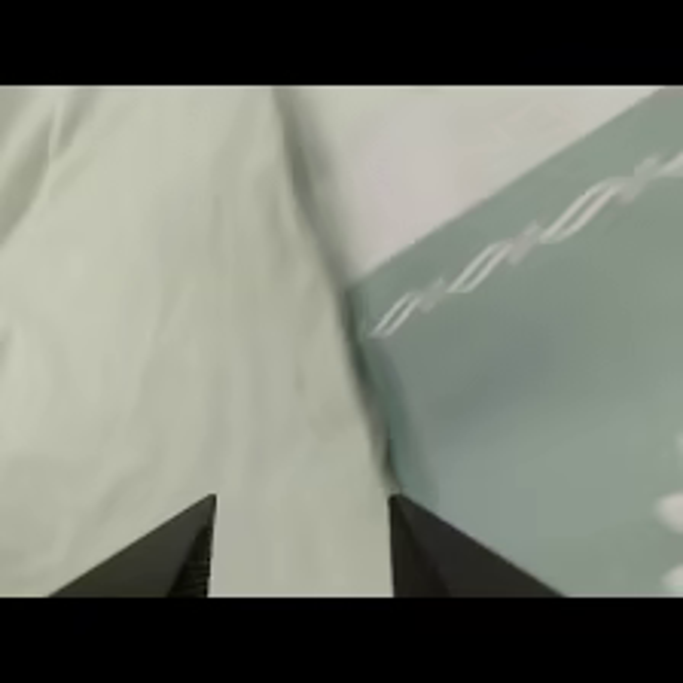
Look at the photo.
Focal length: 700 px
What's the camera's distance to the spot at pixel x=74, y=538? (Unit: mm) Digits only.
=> 445
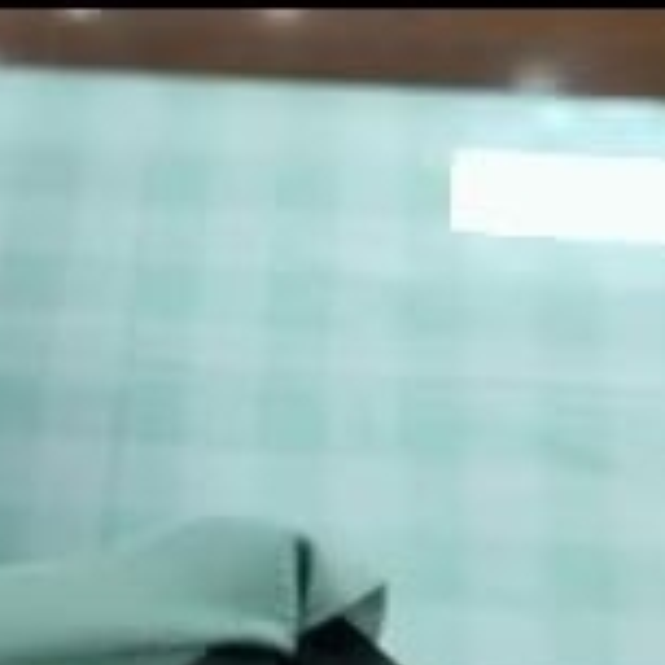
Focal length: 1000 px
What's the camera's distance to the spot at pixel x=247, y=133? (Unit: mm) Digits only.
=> 649
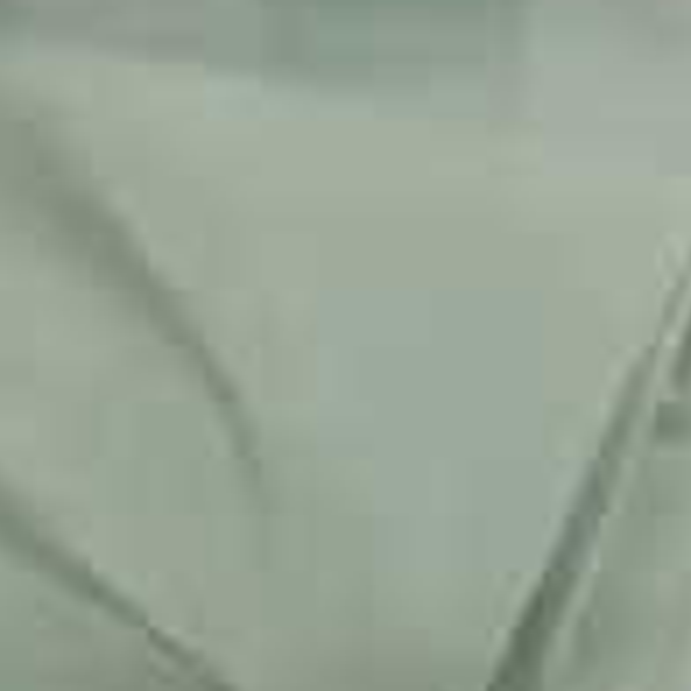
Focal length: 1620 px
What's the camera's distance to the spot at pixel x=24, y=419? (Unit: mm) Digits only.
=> 249
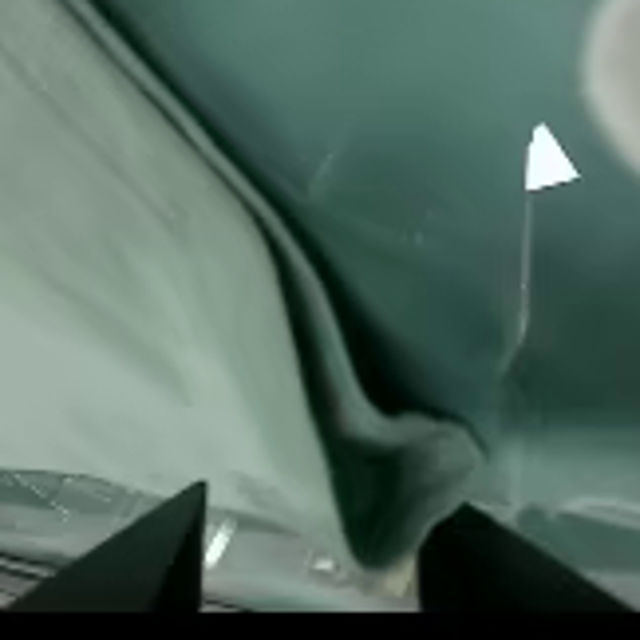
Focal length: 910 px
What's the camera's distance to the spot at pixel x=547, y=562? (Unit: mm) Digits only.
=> 150
